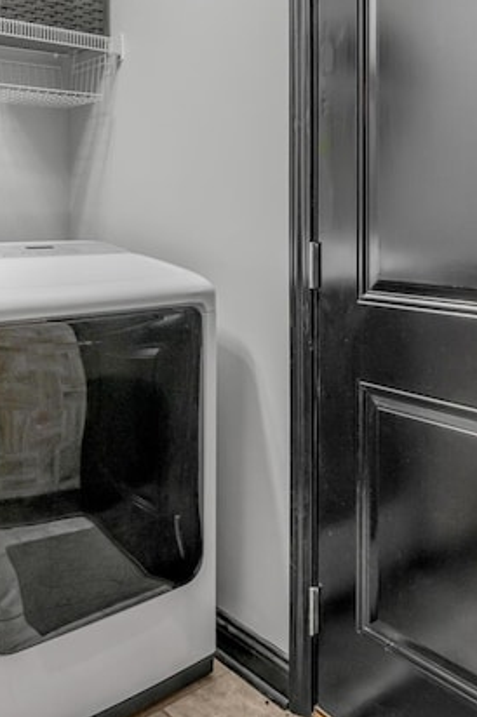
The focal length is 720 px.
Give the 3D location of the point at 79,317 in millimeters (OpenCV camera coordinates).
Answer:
(-348, -95, 1559)

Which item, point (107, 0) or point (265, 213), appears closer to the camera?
point (265, 213)

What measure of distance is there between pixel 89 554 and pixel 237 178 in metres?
0.95

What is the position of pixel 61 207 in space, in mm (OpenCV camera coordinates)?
(-629, -538, 2475)

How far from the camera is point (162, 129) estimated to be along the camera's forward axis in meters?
2.03

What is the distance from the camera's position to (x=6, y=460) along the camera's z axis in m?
1.50

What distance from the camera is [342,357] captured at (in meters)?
1.71

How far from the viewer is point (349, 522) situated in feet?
5.82

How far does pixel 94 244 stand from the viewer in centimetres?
218

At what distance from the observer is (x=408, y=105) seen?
1.47 m

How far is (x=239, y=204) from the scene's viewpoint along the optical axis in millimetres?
1853

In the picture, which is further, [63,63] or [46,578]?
[63,63]

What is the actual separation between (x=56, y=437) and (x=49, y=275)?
0.36 meters

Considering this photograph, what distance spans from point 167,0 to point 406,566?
1.55 meters

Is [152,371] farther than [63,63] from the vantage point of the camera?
No

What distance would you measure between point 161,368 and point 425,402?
1.91 feet

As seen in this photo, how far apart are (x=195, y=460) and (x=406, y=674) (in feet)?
1.94

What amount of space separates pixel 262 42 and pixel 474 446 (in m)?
1.01

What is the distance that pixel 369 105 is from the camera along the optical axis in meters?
1.53

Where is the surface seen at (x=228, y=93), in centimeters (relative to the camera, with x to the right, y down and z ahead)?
(-2, -70, 181)

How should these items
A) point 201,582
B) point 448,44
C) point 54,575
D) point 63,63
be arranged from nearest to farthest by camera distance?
point 448,44, point 54,575, point 201,582, point 63,63

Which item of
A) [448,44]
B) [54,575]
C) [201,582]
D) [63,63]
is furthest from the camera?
[63,63]

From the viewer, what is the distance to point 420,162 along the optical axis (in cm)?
148
